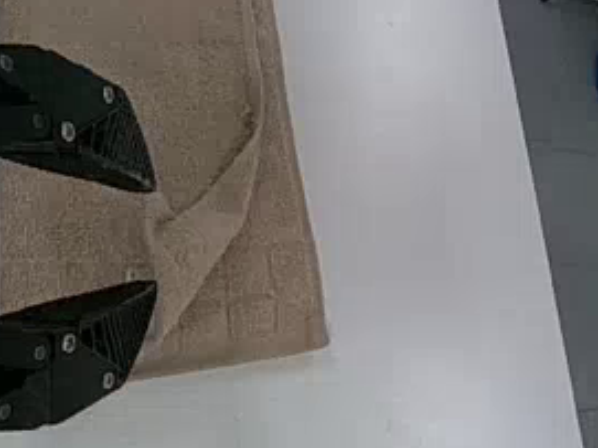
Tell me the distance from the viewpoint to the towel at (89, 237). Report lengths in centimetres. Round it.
About 27 cm.
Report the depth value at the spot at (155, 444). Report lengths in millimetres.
About 255 mm.
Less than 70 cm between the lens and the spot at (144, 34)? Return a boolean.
True
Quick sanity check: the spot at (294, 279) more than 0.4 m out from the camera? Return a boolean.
False
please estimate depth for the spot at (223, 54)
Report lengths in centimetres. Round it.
About 33 cm.
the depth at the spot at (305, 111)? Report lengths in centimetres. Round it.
About 34 cm.
